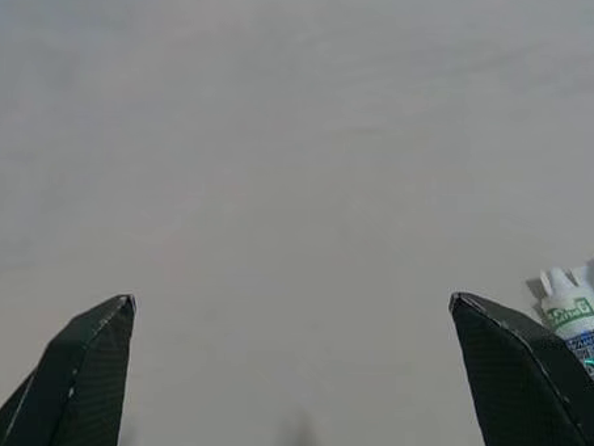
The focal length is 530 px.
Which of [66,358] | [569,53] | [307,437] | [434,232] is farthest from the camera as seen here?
[569,53]

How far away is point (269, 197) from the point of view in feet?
0.950

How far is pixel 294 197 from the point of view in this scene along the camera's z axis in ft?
0.945

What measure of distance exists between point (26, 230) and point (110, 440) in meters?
0.237

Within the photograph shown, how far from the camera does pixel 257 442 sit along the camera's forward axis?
0.202 metres

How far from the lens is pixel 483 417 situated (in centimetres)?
9.9

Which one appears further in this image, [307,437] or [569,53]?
[569,53]

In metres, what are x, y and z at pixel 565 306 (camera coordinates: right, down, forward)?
(0.109, 0.034, 0.226)

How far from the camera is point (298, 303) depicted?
242 mm

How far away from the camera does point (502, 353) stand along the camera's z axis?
0.090 metres

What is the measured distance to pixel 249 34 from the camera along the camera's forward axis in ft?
1.332

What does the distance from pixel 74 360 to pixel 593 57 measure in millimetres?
369

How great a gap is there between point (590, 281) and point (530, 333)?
17.1cm

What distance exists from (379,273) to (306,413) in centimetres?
7.5

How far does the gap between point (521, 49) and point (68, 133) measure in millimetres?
301

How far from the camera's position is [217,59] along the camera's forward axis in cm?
38.6

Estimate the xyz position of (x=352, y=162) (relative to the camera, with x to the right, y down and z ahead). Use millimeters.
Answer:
(30, -34, 303)

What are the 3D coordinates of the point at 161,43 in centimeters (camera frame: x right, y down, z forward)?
(-10.3, -13.6, 40.1)

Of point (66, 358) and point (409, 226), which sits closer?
point (66, 358)

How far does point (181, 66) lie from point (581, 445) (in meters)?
0.365

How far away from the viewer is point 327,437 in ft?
0.665

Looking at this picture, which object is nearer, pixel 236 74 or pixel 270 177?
pixel 270 177

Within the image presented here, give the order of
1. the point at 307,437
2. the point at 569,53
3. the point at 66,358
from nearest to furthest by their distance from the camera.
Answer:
the point at 66,358 → the point at 307,437 → the point at 569,53
